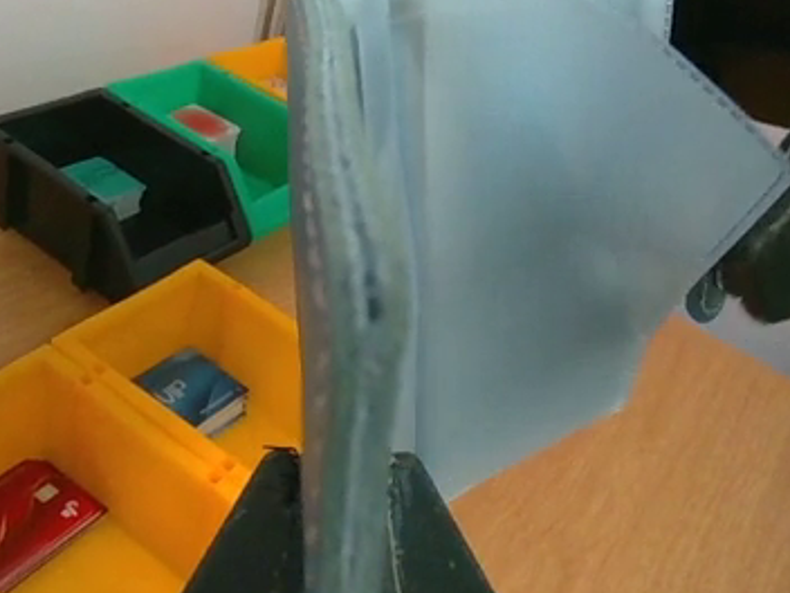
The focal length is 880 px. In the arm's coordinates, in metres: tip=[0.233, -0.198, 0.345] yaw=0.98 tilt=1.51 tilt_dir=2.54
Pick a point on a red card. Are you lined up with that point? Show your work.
Red card: at (21, 519)
Spot straight below the gripper: below the picture
Error right in the picture ≈ -0.099 m
Error up in the picture ≈ 0.238 m
Picture right, in the arm's axes = (cos(yaw), sin(yaw)) = (cos(0.98), sin(0.98)) = (0.557, 0.830)
Picture up, in the arm's axes = (-sin(yaw), cos(yaw)) = (-0.830, 0.557)
Move = error right × picture right + error up × picture up = -0.099 × (0.557, 0.830) + 0.238 × (-0.830, 0.557) = (-0.253, 0.050) m
New position = tip + move = (0.233, -0.198) + (-0.253, 0.050) = (-0.020, -0.148) m
Distance to move = √((-0.253)² + 0.050²) = 0.258 m
Lined up (within 0.02 m)? 0.258 ≥ 0.02, so no
